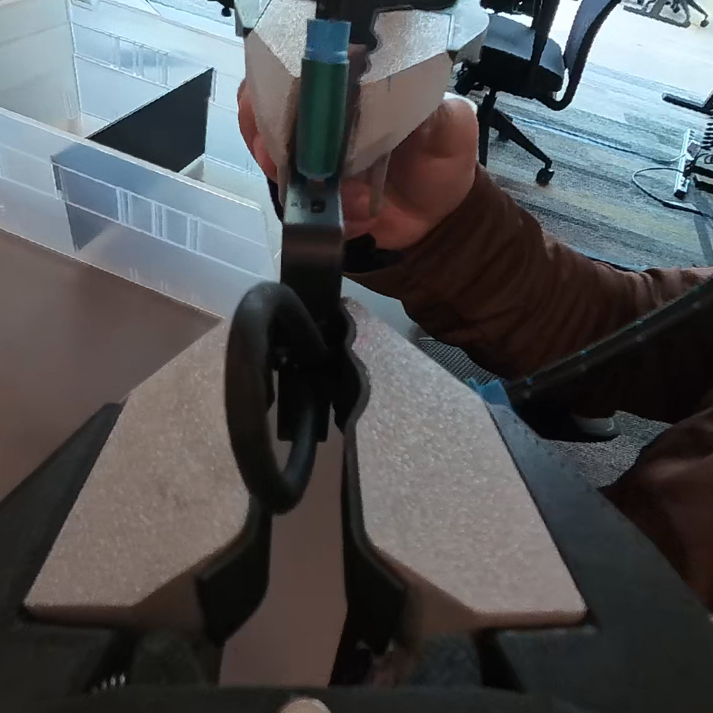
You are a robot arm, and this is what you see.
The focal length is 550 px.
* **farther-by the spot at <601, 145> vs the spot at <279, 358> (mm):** 2779
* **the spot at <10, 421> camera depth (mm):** 278
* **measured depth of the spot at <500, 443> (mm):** 90
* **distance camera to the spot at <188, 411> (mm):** 91
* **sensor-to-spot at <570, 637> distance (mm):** 64
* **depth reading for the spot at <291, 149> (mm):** 138
